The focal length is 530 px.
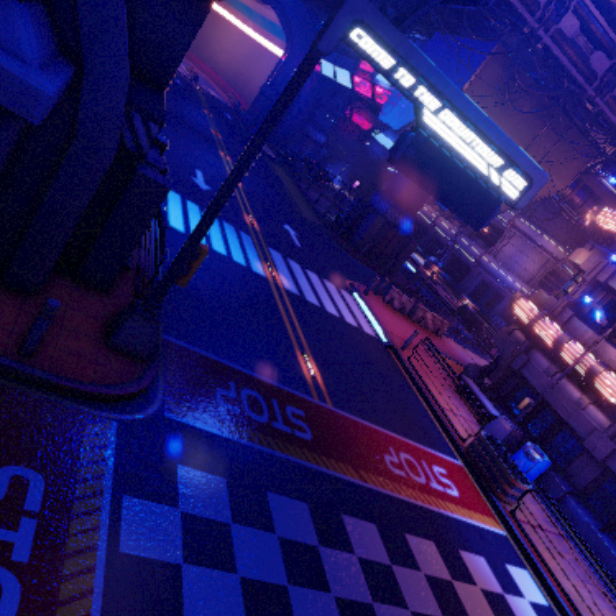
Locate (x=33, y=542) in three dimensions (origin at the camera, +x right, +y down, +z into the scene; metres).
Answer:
(-3.22, 2.76, 6.10)

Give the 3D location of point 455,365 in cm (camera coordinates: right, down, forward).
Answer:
(741, 291, 2622)

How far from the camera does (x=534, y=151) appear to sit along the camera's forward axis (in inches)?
1226

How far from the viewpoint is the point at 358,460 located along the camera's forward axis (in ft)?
41.3

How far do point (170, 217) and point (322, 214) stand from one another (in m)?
21.7

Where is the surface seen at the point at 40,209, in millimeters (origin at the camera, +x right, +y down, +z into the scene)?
(-4426, -1621, 8742)

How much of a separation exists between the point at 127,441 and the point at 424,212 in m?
56.8

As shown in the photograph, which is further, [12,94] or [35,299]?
[35,299]

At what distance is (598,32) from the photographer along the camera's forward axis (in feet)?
82.9

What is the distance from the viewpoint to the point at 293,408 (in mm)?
12654

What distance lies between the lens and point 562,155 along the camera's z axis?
31714 mm

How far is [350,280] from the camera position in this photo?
1098 inches

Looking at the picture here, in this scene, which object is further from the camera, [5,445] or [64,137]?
[64,137]

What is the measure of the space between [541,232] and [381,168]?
23.6 m

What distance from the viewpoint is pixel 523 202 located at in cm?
1064

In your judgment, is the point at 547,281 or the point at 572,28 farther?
the point at 547,281

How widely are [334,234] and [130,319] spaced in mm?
26263

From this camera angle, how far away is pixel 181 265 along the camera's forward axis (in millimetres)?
9606

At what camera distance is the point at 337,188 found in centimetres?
6155

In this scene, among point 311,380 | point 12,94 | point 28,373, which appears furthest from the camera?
point 311,380

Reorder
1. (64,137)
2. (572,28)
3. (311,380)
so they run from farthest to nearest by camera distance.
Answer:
1. (572,28)
2. (311,380)
3. (64,137)

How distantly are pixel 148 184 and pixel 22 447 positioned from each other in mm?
5390

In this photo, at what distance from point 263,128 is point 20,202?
4255 millimetres
